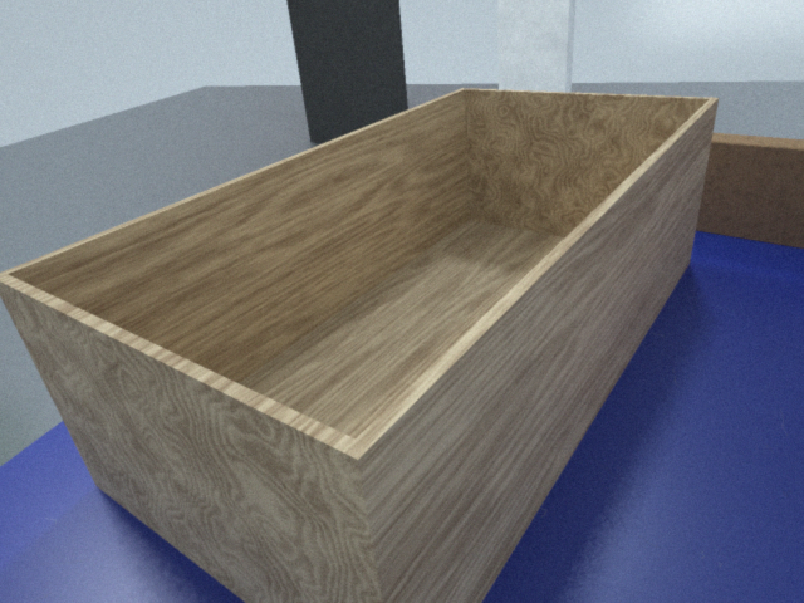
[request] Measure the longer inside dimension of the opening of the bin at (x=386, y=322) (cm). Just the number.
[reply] 31
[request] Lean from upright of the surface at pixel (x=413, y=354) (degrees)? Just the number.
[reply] 90
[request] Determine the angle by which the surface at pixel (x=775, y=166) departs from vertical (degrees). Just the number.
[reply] 0
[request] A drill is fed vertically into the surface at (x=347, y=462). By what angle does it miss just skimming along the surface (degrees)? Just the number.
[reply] 1
